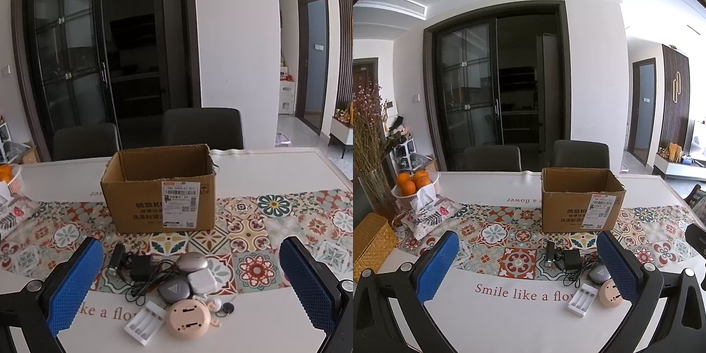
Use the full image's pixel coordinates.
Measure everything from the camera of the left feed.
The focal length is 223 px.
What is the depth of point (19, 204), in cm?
53.5
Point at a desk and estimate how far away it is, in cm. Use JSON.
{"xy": [260, 342], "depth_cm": 27.5}
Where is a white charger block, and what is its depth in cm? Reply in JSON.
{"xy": [203, 280], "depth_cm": 36.6}
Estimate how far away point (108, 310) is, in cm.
34.0
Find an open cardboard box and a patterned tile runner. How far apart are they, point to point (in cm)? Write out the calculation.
Open cardboard box: at (159, 191), depth: about 44.1 cm
Patterned tile runner: at (314, 227), depth: about 48.0 cm
Gap across the image: about 38.1 cm
Depth gap = 48.0 - 44.1 = 3.9 cm
Total distance = sqrt(gap across the image^2 + depth gap^2) = sqrt(38.1^2 + 3.9^2) = 38.3 cm
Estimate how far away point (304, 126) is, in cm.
312.0
